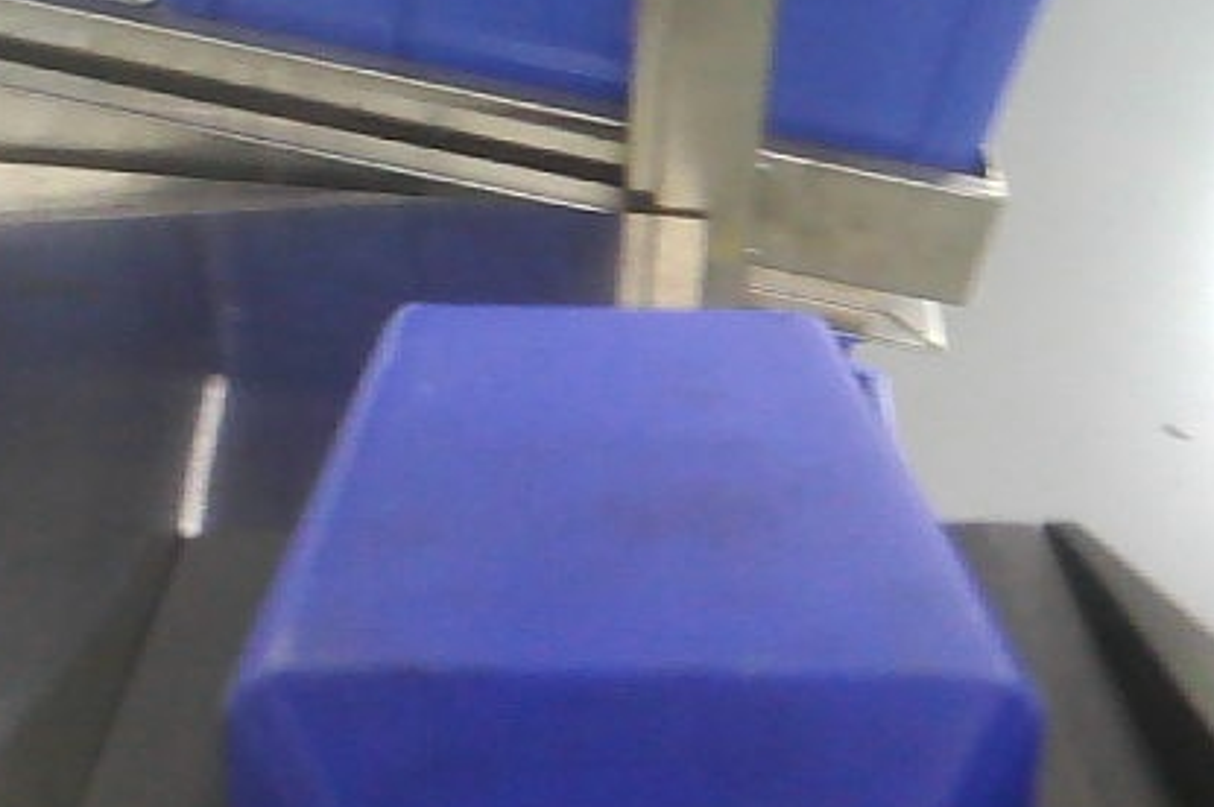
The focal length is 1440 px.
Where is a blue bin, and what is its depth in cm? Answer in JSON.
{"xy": [630, 682], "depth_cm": 7.3}
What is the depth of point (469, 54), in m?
0.75
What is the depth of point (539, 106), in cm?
72.4
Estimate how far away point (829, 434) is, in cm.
9.8
